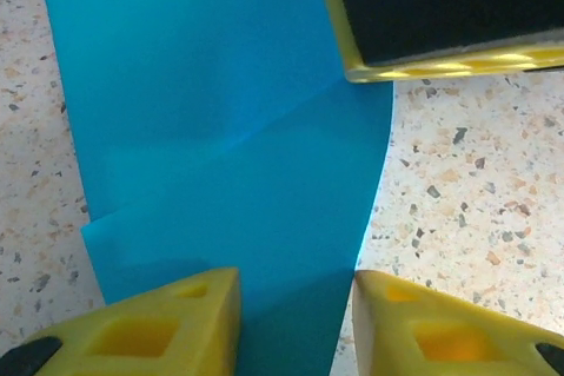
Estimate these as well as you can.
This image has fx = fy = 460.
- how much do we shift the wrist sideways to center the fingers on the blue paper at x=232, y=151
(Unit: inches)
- Looks like 0.7in left.
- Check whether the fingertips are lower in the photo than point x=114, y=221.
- Yes.
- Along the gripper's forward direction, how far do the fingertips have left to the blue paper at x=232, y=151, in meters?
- It's 0.040m.
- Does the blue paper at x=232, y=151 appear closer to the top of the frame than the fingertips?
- Yes.
